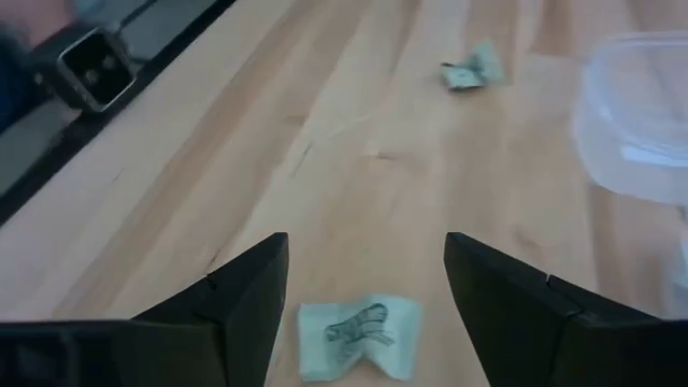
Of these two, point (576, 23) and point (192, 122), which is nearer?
point (192, 122)

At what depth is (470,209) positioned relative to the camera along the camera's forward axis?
19.3 centimetres

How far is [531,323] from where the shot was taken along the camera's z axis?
6.7cm

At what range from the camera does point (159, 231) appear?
0.643 ft

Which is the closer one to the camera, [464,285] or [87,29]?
[464,285]

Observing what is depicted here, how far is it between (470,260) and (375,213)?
106 mm

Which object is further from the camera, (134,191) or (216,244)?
(134,191)

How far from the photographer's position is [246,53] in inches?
11.71

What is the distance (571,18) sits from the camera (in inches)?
11.92

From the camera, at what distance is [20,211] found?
21.1 centimetres

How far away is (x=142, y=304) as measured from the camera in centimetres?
17.2

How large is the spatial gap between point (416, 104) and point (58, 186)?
0.792 feet

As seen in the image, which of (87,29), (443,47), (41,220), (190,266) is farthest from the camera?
(443,47)

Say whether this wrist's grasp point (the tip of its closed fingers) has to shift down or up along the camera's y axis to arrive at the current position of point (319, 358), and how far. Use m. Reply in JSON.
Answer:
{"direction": "down", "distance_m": 0.054}

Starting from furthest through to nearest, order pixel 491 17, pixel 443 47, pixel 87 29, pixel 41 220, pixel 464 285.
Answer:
pixel 491 17 > pixel 443 47 > pixel 87 29 > pixel 41 220 > pixel 464 285

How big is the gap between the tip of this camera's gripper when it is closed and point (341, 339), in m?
0.065

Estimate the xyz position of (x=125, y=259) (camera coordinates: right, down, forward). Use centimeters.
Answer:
(-11.6, 3.6, 18.7)

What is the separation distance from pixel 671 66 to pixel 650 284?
194 mm

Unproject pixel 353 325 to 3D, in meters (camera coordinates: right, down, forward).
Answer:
(0.005, 0.060, 0.157)

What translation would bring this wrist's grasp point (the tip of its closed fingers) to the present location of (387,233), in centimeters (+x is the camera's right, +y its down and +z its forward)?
(1.4, 0.4, 7.8)

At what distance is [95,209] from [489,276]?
0.730 feet

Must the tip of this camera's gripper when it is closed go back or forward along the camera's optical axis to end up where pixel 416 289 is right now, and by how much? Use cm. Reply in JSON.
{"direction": "forward", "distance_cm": 5.9}

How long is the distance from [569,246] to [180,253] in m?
0.203

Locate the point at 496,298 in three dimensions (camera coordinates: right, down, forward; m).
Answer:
(0.035, 0.024, 0.079)

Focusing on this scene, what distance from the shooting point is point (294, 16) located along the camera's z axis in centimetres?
32.9

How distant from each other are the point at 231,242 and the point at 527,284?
0.502 feet

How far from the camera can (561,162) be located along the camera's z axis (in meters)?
0.209
